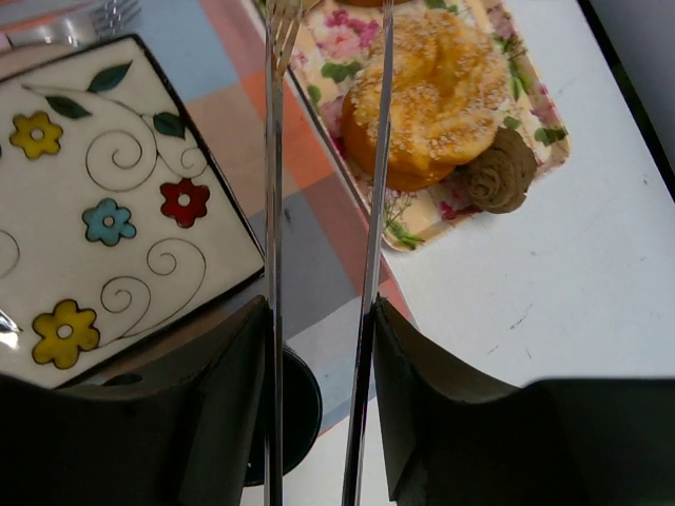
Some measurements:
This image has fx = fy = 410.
Q: If someone crossed the bread seen at (450, 73) over to the gripper's opposite side, would it move left or right as seen by the camera? Format: JSON
A: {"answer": "left"}
Q: Moving your eyes downward from the top of the picture, which do you hit first: the bread seen at (450, 73) or the dark cup seen at (303, 405)? Format: JSON
A: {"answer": "the bread"}
Q: If the dark cup seen at (303, 405) is struck on the side facing toward the bread seen at (450, 73), which way does it get knocked from the camera's view, left or right? Format: JSON
A: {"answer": "left"}
Q: A horizontal line sweeps up the photo from the bottom edge. Which of the bread seen at (450, 73) or the dark cup seen at (303, 405) does it touch first? Format: JSON
A: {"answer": "the dark cup"}
